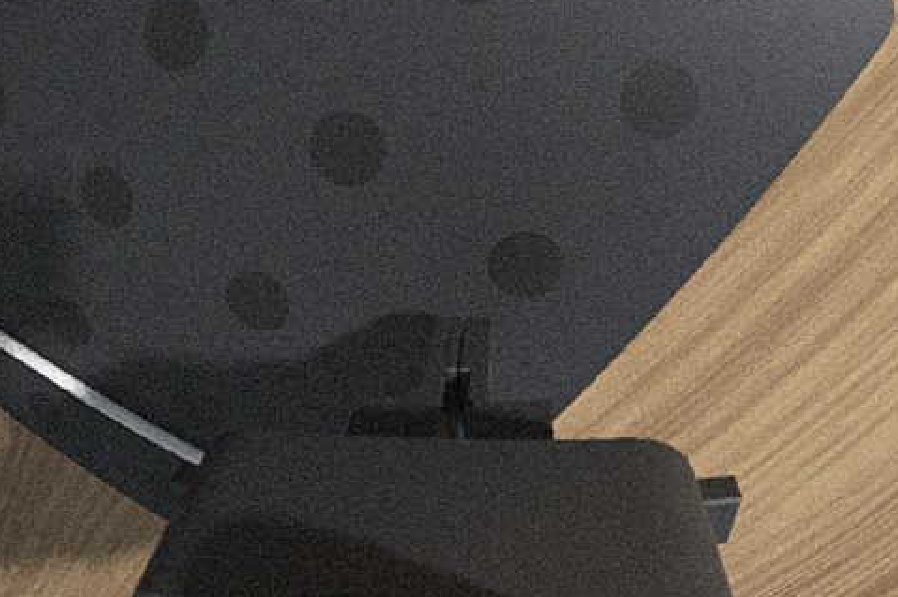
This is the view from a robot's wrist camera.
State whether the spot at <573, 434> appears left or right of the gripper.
Confirmed: right.
